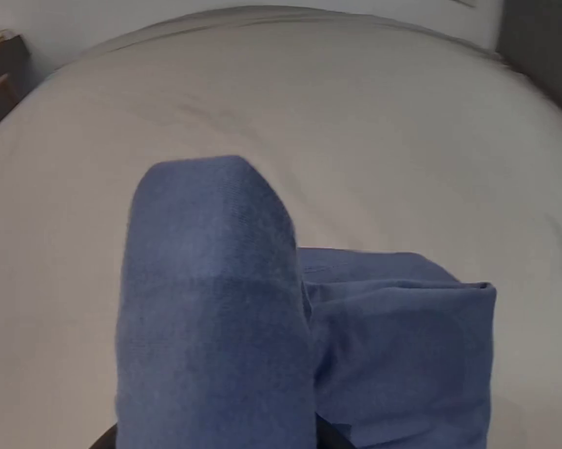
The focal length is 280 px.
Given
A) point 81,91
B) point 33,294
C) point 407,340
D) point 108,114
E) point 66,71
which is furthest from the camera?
point 66,71

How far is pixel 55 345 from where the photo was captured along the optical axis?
0.14 m

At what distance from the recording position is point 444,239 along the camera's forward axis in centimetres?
21.2

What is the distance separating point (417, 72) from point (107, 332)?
25.80 inches

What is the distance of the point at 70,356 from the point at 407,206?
11.59 inches

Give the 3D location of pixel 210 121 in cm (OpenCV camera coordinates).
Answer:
(-7.9, -12.6, 31.4)

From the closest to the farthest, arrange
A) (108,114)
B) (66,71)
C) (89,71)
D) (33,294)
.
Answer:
1. (33,294)
2. (108,114)
3. (89,71)
4. (66,71)

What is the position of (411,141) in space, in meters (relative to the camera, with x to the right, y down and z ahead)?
(0.154, -0.101, 0.302)

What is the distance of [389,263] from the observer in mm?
192

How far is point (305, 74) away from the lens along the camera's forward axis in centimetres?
42.0

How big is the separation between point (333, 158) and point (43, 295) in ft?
0.96

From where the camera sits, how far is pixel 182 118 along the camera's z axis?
325mm

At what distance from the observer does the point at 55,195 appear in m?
0.24

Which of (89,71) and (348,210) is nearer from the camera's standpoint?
(348,210)

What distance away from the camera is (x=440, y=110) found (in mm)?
376

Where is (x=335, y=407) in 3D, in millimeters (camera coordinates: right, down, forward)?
(33, 95, 124)

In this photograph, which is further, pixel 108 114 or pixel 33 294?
pixel 108 114

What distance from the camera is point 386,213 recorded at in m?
0.23

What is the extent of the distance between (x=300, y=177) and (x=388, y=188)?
0.08 m

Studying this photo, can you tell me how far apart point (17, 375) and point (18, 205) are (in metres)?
0.23

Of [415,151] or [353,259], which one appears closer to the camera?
[353,259]

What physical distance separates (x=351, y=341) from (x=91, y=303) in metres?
0.18

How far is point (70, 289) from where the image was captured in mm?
170
